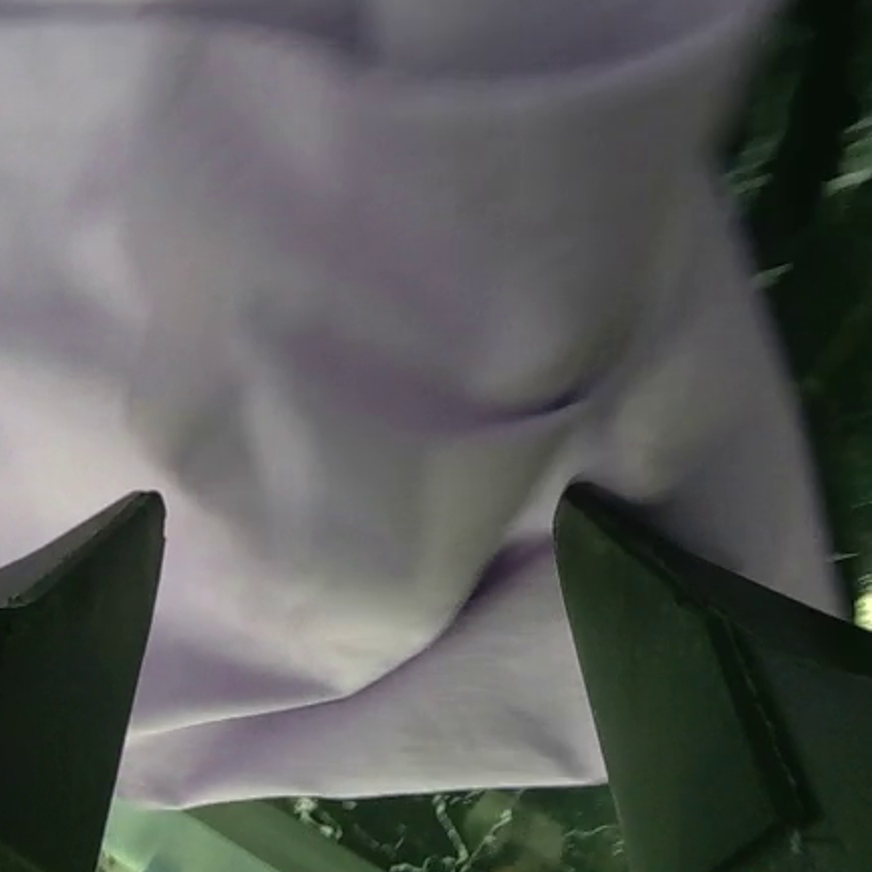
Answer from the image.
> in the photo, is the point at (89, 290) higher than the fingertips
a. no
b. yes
b
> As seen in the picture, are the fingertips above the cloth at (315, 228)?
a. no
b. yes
a
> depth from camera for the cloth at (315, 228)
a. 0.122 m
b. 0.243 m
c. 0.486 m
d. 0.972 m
a
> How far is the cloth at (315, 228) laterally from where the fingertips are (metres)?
0.006 m to the left
